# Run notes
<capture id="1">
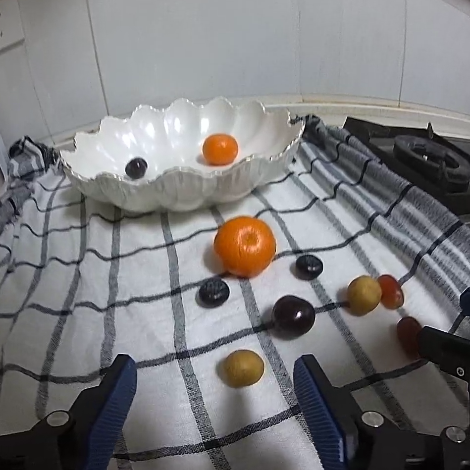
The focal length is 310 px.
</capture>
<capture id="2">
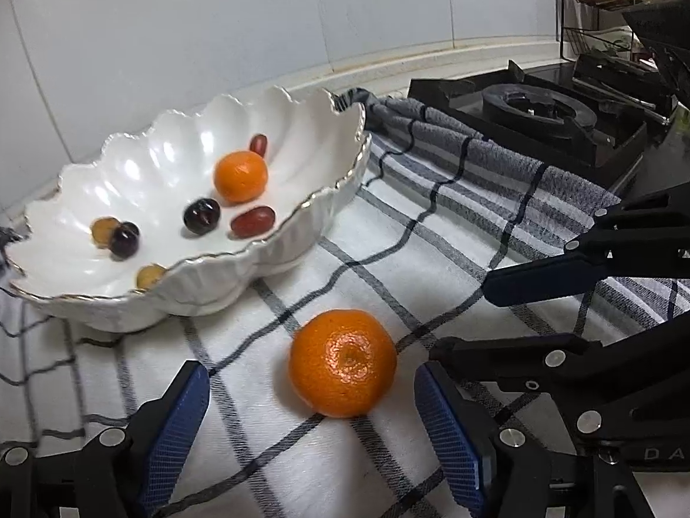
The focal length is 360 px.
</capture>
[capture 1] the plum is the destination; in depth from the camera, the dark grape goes closer
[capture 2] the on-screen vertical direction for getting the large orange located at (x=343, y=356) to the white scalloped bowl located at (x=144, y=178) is up
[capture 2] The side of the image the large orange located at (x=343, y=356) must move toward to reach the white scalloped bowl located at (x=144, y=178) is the left.
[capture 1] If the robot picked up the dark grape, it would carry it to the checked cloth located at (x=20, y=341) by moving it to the left in the frame.
